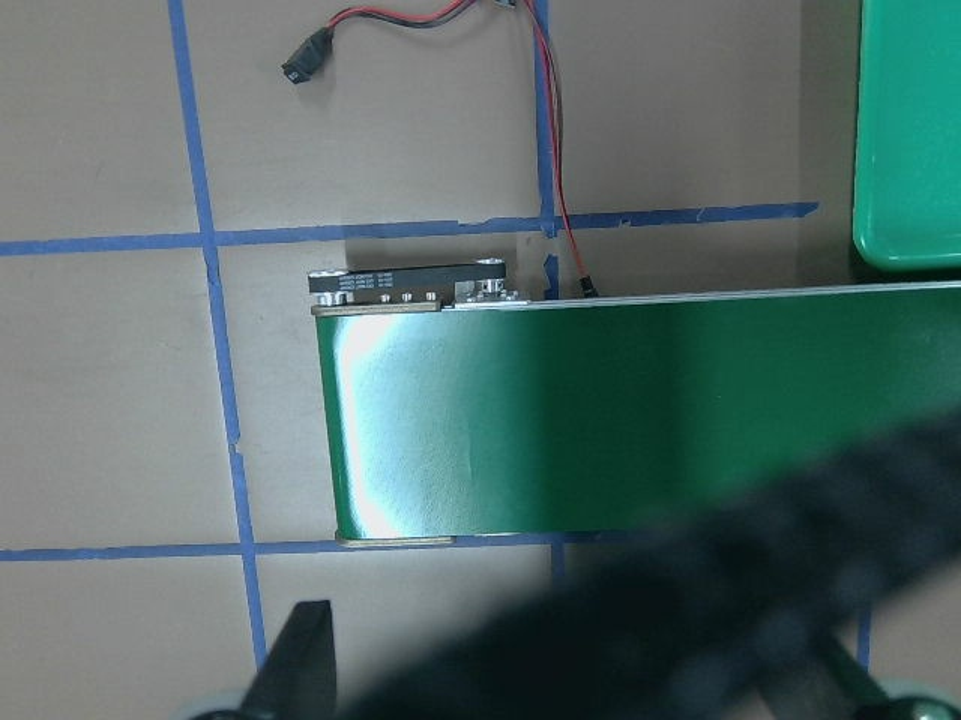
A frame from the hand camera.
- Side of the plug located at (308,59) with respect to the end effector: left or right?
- Left
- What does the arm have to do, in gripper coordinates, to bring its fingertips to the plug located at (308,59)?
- Left 0.128 m, up 0.218 m, forward 0.311 m
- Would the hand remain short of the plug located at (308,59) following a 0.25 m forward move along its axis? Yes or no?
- Yes
